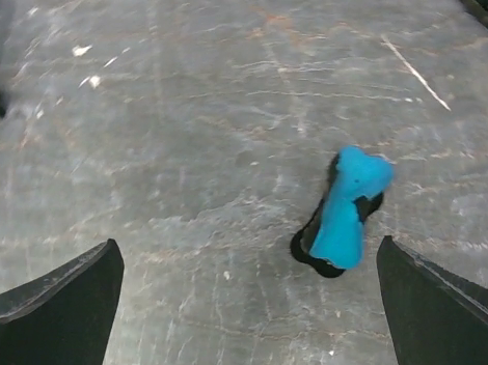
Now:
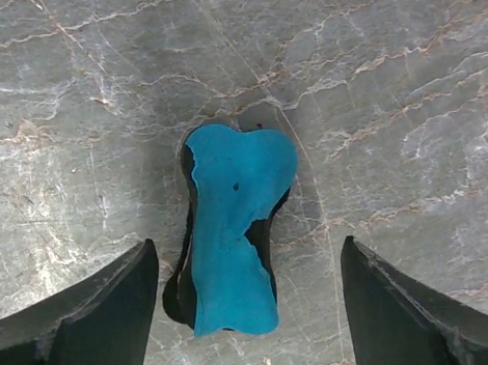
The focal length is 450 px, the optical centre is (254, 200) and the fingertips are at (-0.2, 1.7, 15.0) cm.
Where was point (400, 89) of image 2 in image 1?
[455, 173]
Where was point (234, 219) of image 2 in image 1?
[350, 196]
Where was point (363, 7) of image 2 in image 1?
[442, 126]
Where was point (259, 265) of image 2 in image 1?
[358, 225]
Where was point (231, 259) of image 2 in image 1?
[344, 216]
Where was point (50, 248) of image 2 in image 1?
[243, 191]
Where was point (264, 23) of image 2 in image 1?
[388, 118]
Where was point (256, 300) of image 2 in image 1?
[350, 244]
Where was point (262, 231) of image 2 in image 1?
[364, 209]
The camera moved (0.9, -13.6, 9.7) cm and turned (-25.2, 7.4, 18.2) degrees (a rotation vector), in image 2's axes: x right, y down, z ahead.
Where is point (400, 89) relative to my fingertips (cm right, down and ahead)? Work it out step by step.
In image 1: (455, 173)
Lens distortion: small
With the camera's turn undone = (455, 173) rotated by (25.2, -7.4, -18.2) degrees = (362, -99)
Disparity in y = -99 − 89 = -188 px
Pixels from centre = -99 − 200 = -299 px
Depth = (focal length × move down − pixels from centre × move ahead) / disparity = (450 × (-13.6) − (-299) × 9.7) / (-188) = (-6120 − (-2900.3)) / (-188) = -3219.7 / (-188) = 17.1 cm
Right of the camera = (x − centre x) × depth / focal length = (400 − 254) × 17.1 / 450 = 5.5 cm
Down from the camera = (y − centre y) × depth / focal length = (89 − 200) × 17.1 / 450 = -4.2 cm
From the fingertips = (right, down, depth) − fingertips = (5.5, -4.2, 17.1) − (-0.2, 1.7, 15.0) = (5.7, -5.9, 2.1) cm
Between the fingers? no
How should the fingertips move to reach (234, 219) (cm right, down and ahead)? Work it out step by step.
In image 1: (350, 196)
Lens distortion: small
With the camera's turn undone = (350, 196) rotated by (25.2, -7.4, -18.2) degrees = (258, -36)
Disparity in y = -36 − 219 = -255 px
Pixels from centre = -36 − 200 = -236 px
Depth = (focal length × move down − pixels from centre × move ahead) / disparity = (450 × (-13.6) − (-236) × 9.7) / (-255) = (-6120 − (-2289.2)) / (-255) = -3830.8 / (-255) = 15.0 cm
Right of the camera = (x − centre x) × depth / focal length = (234 − 254) × 15.0 / 450 = -0.7 cm
Down from the camera = (y − centre y) × depth / focal length = (219 − 200) × 15.0 / 450 = 0.6 cm
From the fingertips = (right, down, depth) − fingertips = (-0.7, 0.6, 15.0) − (-0.2, 1.7, 15.0) = (-0.5, -1.1, 0.0) cm
Between the fingers? maybe
